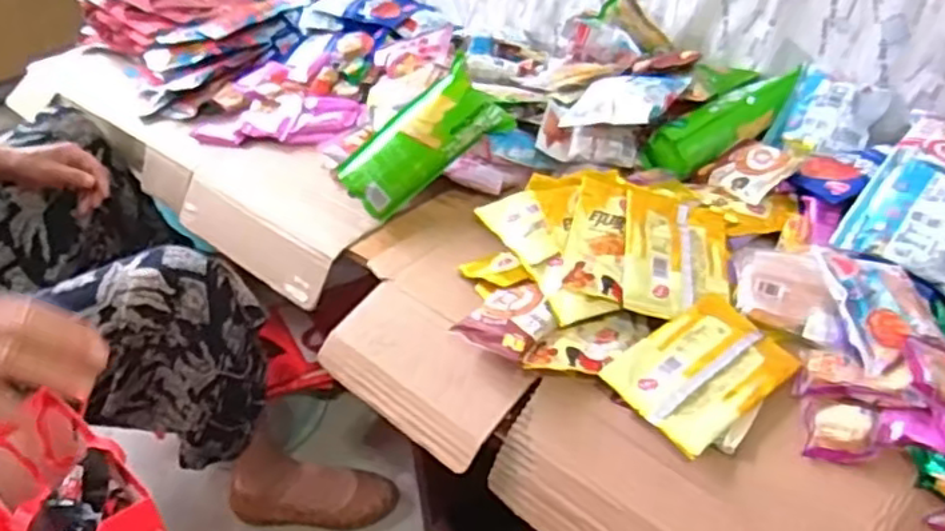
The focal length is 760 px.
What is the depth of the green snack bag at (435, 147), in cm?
88.3
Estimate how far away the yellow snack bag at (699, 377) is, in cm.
64.2
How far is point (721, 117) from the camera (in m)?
0.878
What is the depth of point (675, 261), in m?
0.723
